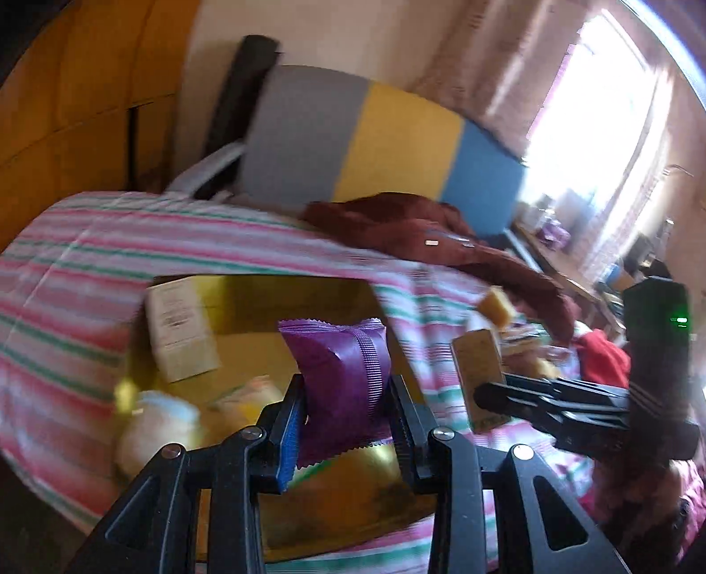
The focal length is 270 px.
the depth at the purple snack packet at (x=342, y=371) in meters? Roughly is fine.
0.10m
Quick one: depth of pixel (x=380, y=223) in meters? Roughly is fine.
0.46m
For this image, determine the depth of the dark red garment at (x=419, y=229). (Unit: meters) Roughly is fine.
0.48m
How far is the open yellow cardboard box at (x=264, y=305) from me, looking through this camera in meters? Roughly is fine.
0.33m
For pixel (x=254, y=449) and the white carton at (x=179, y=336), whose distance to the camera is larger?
The white carton at (x=179, y=336)
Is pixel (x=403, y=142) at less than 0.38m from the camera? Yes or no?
No
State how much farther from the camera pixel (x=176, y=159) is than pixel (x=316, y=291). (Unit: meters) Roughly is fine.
0.74m
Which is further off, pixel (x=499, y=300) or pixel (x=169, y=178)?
Pixel (x=169, y=178)
